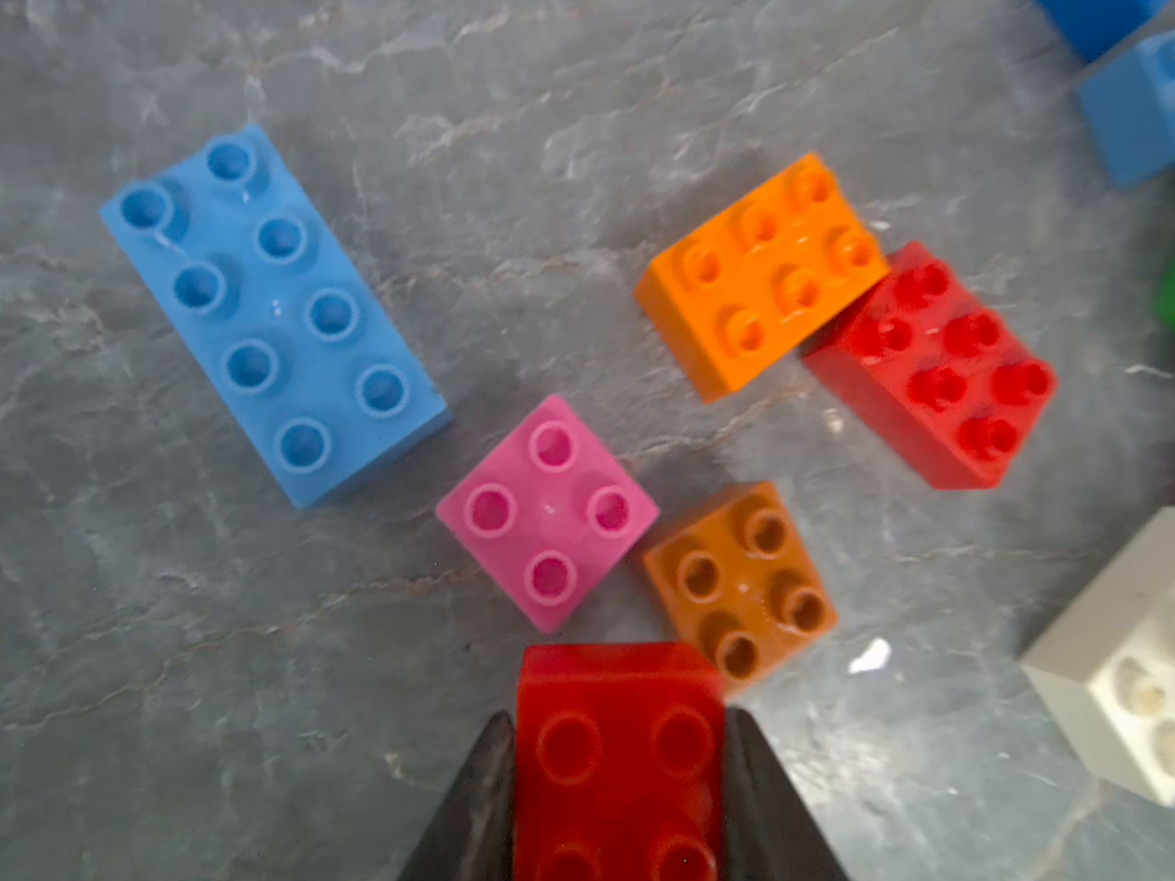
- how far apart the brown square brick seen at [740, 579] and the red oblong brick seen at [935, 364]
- 6.7 centimetres.
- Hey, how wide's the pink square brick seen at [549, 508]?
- 3.2 centimetres.
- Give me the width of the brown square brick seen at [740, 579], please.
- 3.1 centimetres.
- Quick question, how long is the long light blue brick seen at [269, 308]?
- 6.4 centimetres.
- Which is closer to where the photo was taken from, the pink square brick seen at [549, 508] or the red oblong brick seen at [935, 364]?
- The pink square brick.
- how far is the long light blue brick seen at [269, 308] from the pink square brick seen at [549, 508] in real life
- 6.3 centimetres.
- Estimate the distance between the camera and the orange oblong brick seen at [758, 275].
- 12.4 centimetres.
